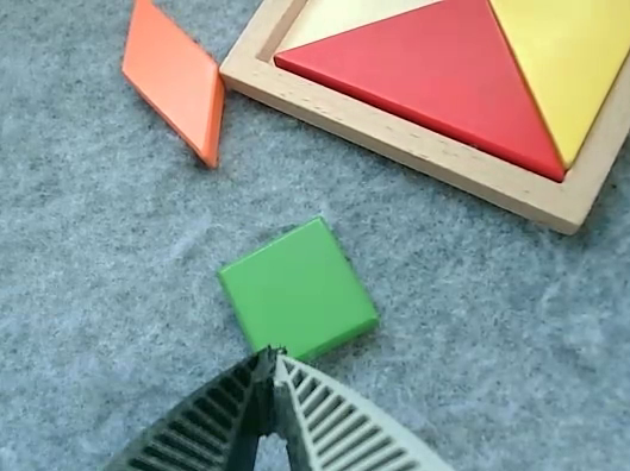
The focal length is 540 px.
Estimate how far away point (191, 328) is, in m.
0.163
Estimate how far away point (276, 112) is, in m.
0.179
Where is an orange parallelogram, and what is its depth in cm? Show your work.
Location: (174, 80)
Edges: (151, 106), (207, 53)
Span in the image = sqrt((207 - 151)^2 + (106 - 53)^2) = 77 px
Real span: about 2.6 cm
Distance from the camera = focal length * real span / span in the image = 540 * 2.6 / 77 = 18.2 cm
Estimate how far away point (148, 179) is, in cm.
18.1
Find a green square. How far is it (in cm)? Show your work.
Location: (299, 290)
Edges: (240, 325), (353, 269)
Span in the image = sqrt((353 - 240)^2 + (325 - 269)^2) = 126 px
Real span: about 3.5 cm
Distance from the camera = focal length * real span / span in the image = 540 * 3.5 / 126 = 15.0 cm
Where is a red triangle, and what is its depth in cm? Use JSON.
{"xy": [423, 70], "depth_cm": 16.3}
